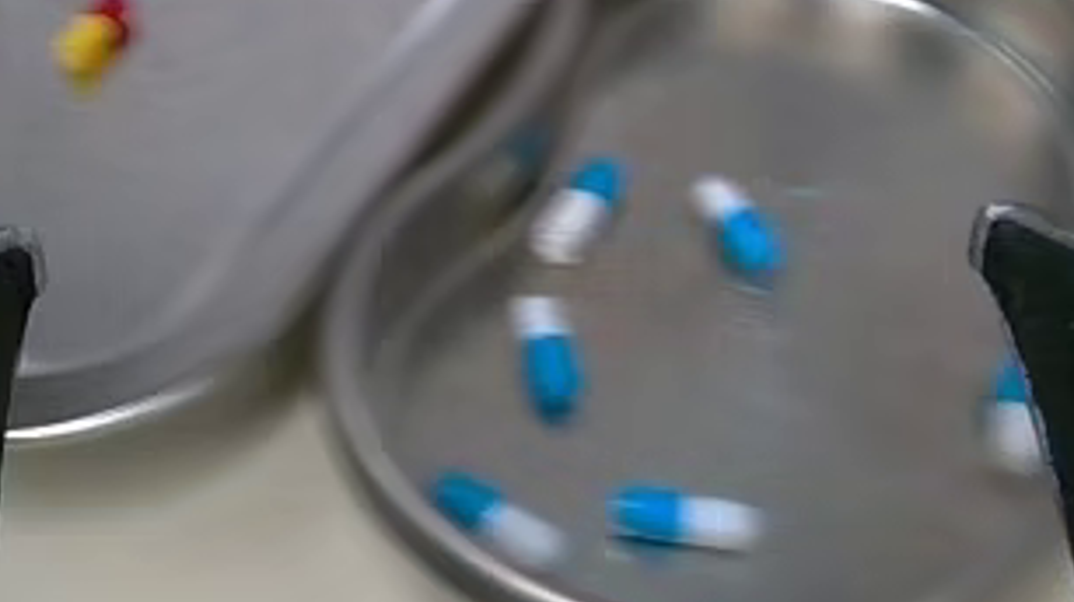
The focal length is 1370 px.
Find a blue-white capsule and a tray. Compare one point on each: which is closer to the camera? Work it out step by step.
Blue-white capsule: at (470, 502), depth: about 20.2 cm
Tray: at (837, 47), depth: about 27.2 cm
Compare the depths: 20.2 < 27.2
Closer: blue-white capsule
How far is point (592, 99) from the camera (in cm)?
26.4
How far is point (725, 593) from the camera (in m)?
0.193
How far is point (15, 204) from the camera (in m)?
0.260
